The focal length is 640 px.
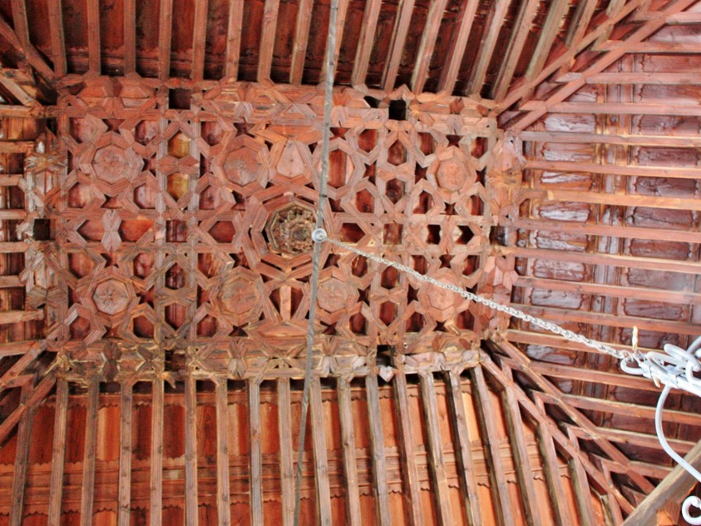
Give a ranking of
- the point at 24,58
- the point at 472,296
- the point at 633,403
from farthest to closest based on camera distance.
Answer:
1. the point at 633,403
2. the point at 24,58
3. the point at 472,296

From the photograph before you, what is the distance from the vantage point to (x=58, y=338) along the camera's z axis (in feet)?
16.0

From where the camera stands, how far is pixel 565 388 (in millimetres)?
5518

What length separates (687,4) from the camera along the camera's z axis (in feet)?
15.8

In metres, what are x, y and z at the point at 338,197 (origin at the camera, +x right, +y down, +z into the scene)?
(-0.10, -0.52, 5.10)

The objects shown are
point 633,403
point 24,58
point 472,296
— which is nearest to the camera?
point 472,296

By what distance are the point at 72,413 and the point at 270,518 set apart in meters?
1.73

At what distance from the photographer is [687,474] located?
3.97m

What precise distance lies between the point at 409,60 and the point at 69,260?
309 cm

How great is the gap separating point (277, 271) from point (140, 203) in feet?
3.87

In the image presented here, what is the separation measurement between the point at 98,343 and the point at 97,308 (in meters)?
0.27

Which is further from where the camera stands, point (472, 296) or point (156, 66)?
point (156, 66)

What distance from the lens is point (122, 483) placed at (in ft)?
15.2

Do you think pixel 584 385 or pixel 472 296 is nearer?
pixel 472 296

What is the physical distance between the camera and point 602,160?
5271 millimetres

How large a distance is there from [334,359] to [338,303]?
1.50 ft

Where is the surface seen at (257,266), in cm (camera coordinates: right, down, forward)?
(-74, 3, 507)

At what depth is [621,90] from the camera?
516 centimetres

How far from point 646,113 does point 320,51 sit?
2586 mm

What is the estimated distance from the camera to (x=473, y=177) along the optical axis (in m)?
5.33

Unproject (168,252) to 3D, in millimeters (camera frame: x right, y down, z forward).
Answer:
(-1416, -81, 4924)

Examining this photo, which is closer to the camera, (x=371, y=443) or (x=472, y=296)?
(x=472, y=296)

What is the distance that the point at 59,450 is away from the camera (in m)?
4.63
